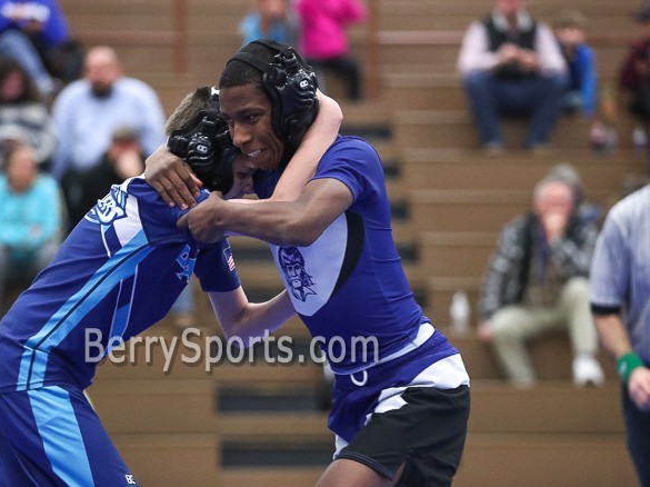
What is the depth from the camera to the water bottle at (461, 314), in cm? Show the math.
Edge pixels: (460, 290), (460, 333)
Physical size across the line of sight ≈ 27.4 cm
Size in the image = 333 - 290 = 43 px
Focal length ≈ 2580 px
Depth = focal length · physical size / size in the image = 2580 · 27.4 / 43 = 1644.0 cm
